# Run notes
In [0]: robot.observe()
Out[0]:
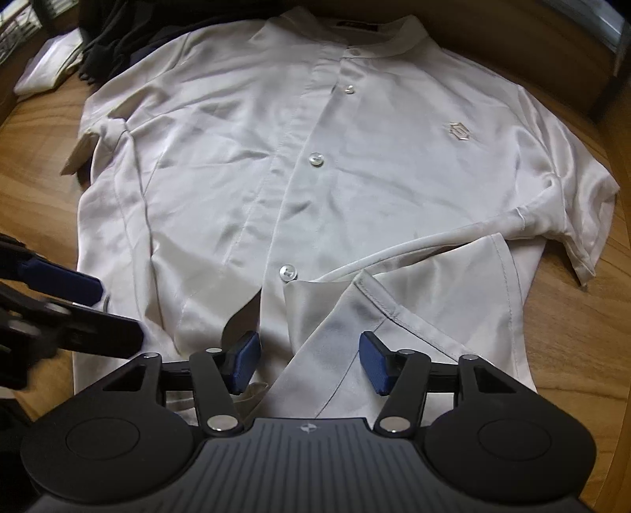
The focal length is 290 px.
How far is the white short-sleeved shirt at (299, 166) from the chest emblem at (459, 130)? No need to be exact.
15cm.

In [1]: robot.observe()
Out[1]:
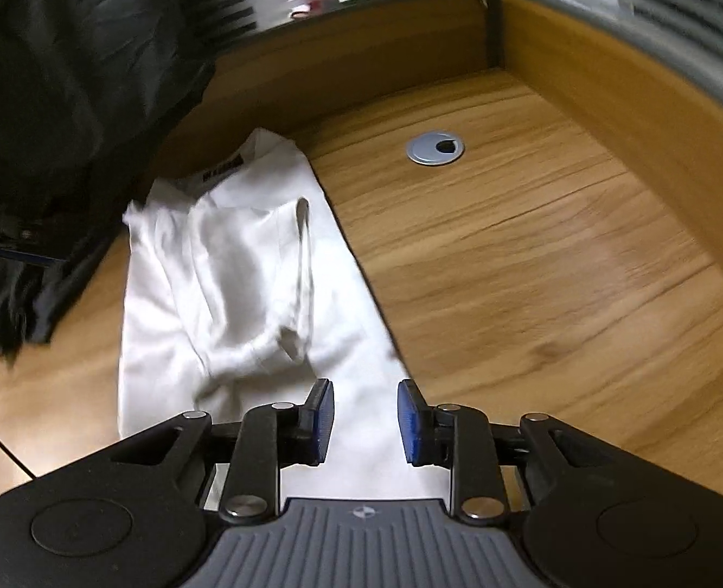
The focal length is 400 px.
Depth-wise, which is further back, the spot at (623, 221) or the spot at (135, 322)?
The spot at (135, 322).

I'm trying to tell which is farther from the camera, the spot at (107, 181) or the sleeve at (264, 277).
The spot at (107, 181).

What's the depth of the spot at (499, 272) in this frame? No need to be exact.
30cm.

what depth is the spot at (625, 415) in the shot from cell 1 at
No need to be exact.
22cm.

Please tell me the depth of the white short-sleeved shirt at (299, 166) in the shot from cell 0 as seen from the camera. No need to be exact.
21cm.

